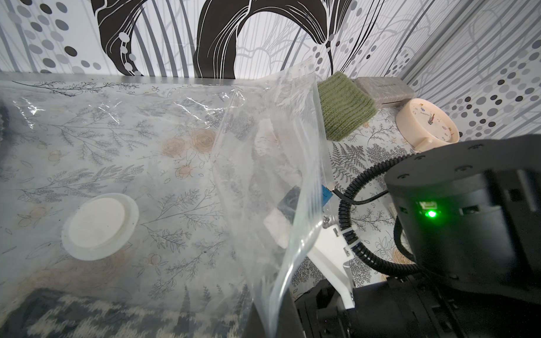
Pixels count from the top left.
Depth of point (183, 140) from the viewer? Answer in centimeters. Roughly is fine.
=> I'd estimate 27 cm.
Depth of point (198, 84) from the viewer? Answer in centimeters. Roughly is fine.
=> I'd estimate 35 cm.
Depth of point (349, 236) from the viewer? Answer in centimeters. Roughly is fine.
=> I'd estimate 16 cm.
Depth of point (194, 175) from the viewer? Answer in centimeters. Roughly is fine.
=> I'd estimate 25 cm.
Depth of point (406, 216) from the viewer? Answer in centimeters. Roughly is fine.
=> I'd estimate 11 cm.
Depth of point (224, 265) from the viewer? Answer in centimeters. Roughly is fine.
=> I'd estimate 21 cm.
